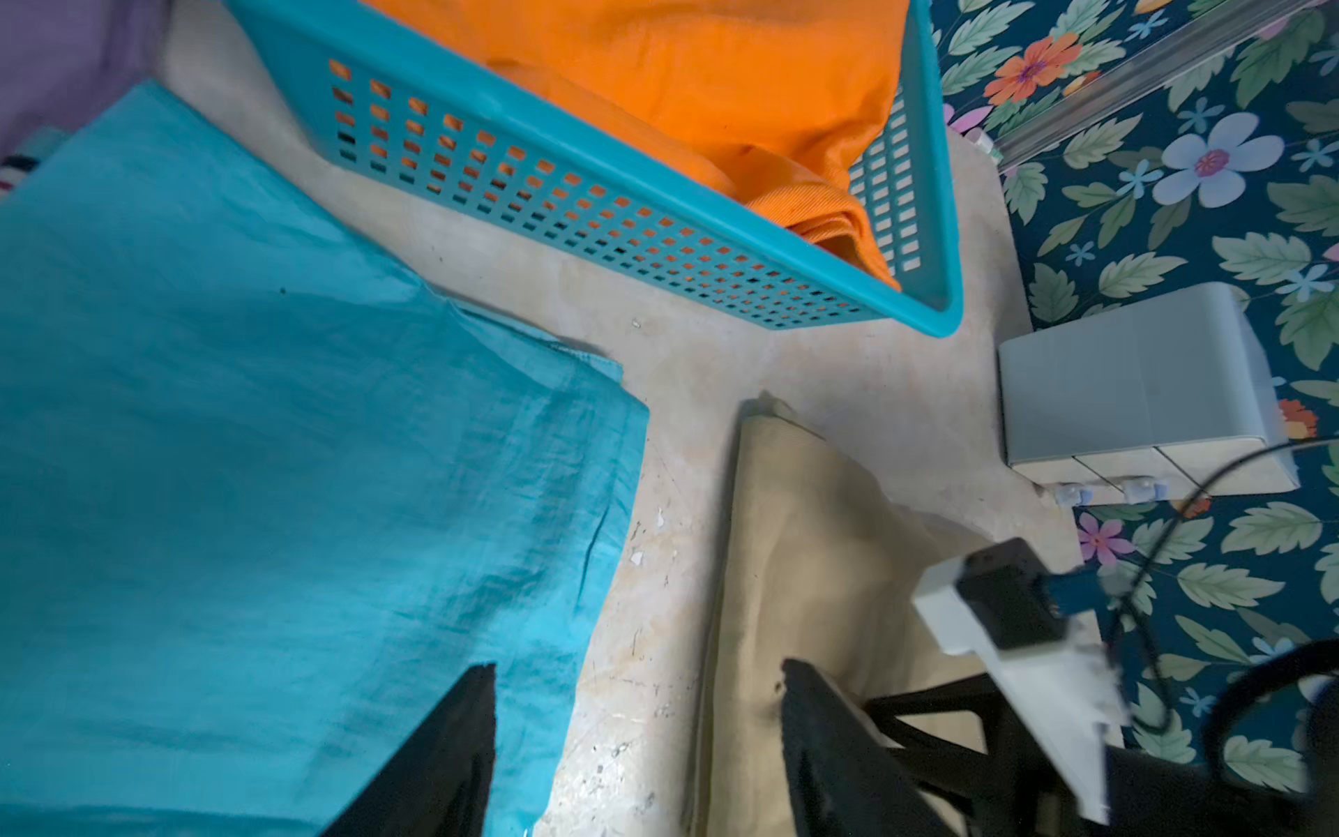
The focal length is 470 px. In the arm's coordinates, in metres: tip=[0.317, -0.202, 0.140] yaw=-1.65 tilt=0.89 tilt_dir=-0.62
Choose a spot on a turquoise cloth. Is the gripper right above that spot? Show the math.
Turquoise cloth: pixel (318, 475)
Where the gripper would land: (519, 624)
Gap right in the image ≈ -0.069 m
Gap up in the image ≈ 0.049 m
Image right, in the arm's axes = (cos(yaw), sin(yaw)) = (cos(-1.65), sin(-1.65)) = (-0.079, -0.997)
Image up, in the arm's axes = (-sin(yaw), cos(yaw)) = (0.997, -0.079)
Move = gap right * image right + gap up * image up = -0.069 * (-0.079, -0.997) + 0.049 * (0.997, -0.079) = (0.054, 0.065) m
Goal = tip + move = (0.317, -0.202) + (0.054, 0.065) = (0.371, -0.137) m
Distance to move = sqrt(0.054^2 + 0.065^2) = 0.085 m
Lined up (within 0.02 m)? 0.085 >= 0.02, so no
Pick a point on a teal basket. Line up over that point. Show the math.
Teal basket: pixel (406, 114)
Where the gripper would land: (519, 624)
Gap right in the image ≈ -0.058 m
Gap up in the image ≈ 0.149 m
Image right, in the arm's axes = (cos(yaw), sin(yaw)) = (cos(-1.65), sin(-1.65)) = (-0.079, -0.997)
Image up, in the arm's axes = (-sin(yaw), cos(yaw)) = (0.997, -0.079)
Move = gap right * image right + gap up * image up = -0.058 * (-0.079, -0.997) + 0.149 * (0.997, -0.079) = (0.153, 0.046) m
Goal = tip + move = (0.317, -0.202) + (0.153, 0.046) = (0.470, -0.156) m
Distance to move = sqrt(0.153^2 + 0.046^2) = 0.160 m
Lined up already (within 0.02 m)? 0.160 >= 0.02, so no
